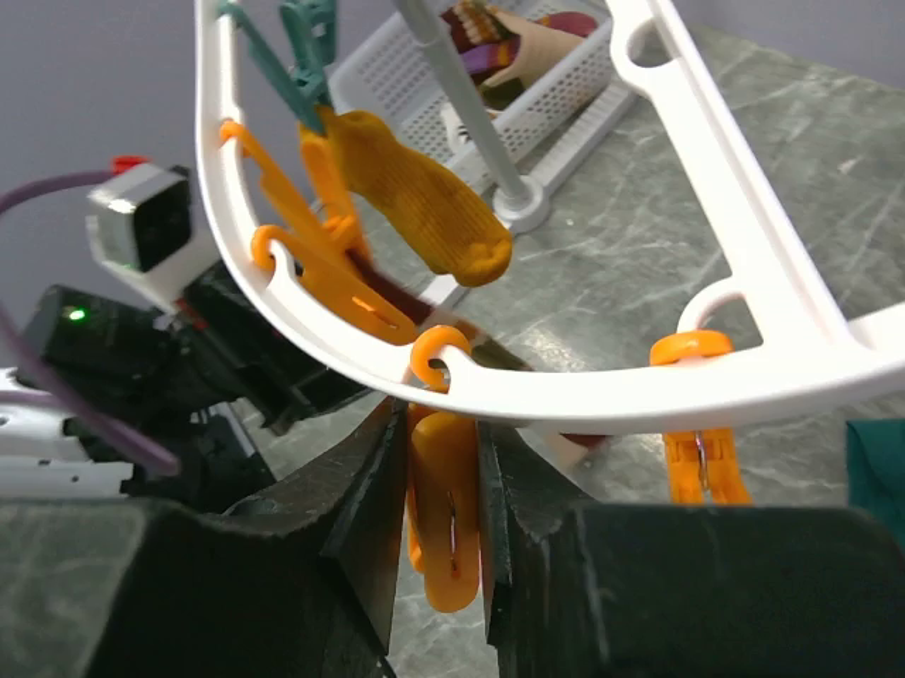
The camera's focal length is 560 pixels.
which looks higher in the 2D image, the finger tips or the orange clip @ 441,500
the finger tips
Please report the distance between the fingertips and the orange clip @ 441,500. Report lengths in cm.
roughly 2.9 cm
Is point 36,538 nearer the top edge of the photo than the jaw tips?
no
